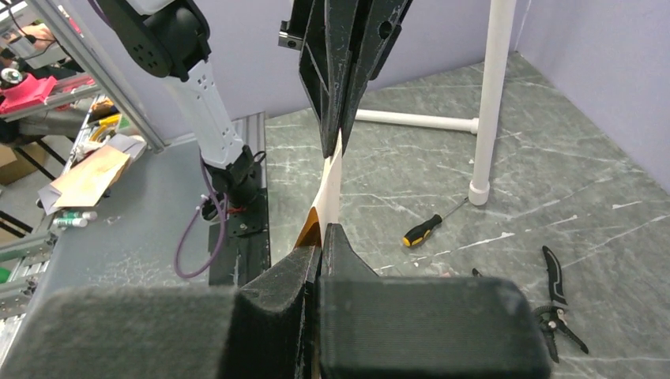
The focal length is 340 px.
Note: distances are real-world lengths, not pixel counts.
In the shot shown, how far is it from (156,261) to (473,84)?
2.731 feet

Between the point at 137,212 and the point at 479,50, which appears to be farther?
the point at 479,50

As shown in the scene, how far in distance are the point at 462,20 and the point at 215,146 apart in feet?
2.20

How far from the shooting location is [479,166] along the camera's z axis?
561mm

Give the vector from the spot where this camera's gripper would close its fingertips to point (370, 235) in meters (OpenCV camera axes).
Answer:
(0.061, 0.070, 0.490)

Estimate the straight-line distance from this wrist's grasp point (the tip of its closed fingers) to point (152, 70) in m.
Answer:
0.42

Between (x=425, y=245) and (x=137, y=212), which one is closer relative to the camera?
(x=425, y=245)

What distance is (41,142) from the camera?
1471 millimetres

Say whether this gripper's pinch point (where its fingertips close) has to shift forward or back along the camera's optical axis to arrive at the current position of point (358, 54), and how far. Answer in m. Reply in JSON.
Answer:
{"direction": "forward", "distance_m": 0.051}

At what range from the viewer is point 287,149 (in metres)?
0.84

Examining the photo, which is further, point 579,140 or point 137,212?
point 137,212

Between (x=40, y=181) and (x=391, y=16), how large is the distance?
2839 millimetres

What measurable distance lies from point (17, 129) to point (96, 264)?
1.06 metres

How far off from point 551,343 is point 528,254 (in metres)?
0.14

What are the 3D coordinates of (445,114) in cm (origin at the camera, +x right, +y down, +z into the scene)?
(24.6, -17.5, 81.0)

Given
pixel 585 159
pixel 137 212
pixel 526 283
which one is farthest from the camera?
pixel 137 212

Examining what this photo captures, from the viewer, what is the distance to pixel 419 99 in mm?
862

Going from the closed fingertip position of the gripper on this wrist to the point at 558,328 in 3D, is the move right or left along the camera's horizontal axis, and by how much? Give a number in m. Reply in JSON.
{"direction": "right", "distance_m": 0.312}

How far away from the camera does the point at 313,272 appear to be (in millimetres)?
93

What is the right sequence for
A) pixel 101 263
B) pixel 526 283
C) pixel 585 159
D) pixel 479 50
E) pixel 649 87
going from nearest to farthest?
pixel 526 283, pixel 649 87, pixel 585 159, pixel 101 263, pixel 479 50

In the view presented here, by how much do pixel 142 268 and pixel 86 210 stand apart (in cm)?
25.8

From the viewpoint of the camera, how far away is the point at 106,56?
74.8 cm

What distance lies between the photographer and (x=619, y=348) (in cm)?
45.6

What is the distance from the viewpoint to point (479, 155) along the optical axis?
1.780ft

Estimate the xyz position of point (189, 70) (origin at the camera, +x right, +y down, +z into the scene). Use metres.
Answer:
(-0.213, -0.164, 0.477)

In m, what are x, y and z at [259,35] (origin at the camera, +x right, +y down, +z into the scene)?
(-0.187, -0.349, 0.782)

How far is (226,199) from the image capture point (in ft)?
2.31
